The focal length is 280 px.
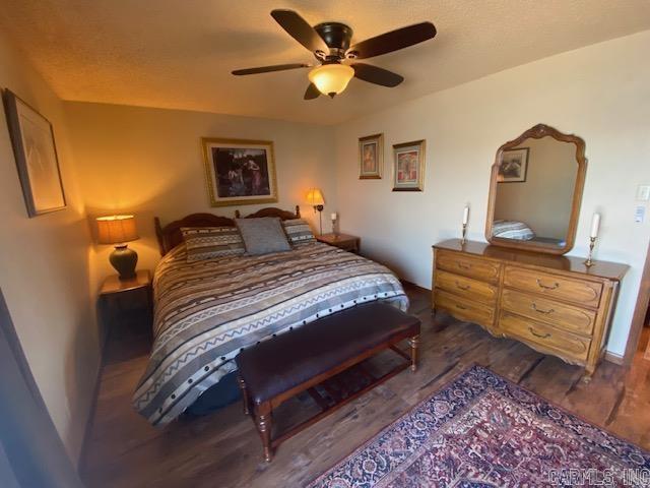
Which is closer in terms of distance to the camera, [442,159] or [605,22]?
[605,22]

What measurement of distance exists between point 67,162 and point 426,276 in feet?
12.2

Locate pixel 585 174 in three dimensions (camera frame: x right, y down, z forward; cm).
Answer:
(192, -51, 205)

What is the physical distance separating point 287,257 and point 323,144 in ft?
7.15

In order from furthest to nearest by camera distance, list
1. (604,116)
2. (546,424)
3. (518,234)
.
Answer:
1. (518,234)
2. (604,116)
3. (546,424)

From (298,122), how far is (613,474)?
4156mm

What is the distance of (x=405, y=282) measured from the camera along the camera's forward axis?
363cm

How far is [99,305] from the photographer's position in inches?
102

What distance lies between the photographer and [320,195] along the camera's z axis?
400 centimetres

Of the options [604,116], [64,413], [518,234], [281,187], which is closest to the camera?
[64,413]

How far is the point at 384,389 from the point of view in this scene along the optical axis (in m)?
1.92

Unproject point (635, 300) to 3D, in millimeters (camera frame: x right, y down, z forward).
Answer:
(2199, 400, 1973)

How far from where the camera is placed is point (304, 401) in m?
1.85

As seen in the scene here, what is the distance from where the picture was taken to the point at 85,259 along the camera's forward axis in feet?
8.03

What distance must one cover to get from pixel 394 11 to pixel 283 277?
1796mm

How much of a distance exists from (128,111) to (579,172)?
4046 millimetres

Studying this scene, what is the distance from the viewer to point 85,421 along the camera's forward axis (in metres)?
1.64

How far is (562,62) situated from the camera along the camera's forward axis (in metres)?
2.04

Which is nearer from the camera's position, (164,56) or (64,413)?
(64,413)

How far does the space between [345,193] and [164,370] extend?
133 inches

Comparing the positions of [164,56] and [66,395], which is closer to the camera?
[66,395]

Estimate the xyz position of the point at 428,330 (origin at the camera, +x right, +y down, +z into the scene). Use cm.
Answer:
(97, 81, 261)

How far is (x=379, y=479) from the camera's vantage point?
136 cm
